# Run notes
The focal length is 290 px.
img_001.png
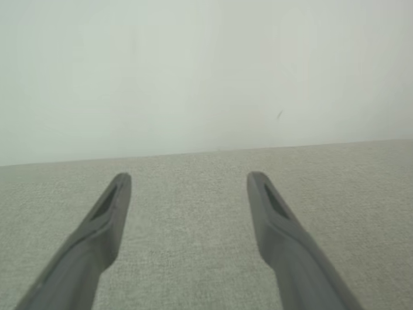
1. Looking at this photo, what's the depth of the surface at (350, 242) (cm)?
22.8
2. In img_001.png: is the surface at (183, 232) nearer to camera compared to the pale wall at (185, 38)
yes
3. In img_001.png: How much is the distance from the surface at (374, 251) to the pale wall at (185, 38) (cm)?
40.7
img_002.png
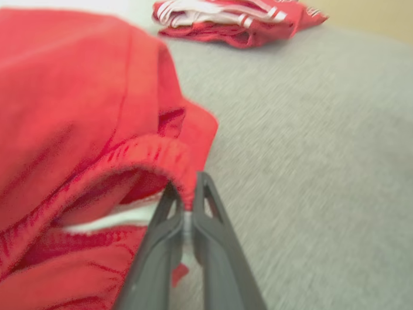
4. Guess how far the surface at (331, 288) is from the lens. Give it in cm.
12.9
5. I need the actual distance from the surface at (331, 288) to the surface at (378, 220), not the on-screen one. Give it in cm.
5.9
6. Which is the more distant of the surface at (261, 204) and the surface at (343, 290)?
surface at (261, 204)
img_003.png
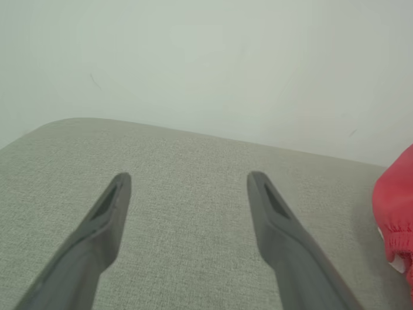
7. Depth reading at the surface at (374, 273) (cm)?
25.0
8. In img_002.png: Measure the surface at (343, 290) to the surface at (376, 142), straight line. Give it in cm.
13.2
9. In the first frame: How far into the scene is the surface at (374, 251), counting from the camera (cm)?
22.0
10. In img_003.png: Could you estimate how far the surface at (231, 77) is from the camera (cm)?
60.1
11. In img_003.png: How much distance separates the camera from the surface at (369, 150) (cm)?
64.0
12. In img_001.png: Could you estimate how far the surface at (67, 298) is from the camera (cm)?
6.0
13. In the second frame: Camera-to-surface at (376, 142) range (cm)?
22.1
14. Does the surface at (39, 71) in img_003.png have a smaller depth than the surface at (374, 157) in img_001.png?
no
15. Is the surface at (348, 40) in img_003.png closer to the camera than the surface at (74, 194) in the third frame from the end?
no
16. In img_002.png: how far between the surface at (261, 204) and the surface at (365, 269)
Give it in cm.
5.9
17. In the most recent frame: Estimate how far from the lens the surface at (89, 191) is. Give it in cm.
29.9
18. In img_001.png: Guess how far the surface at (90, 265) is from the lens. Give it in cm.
7.2
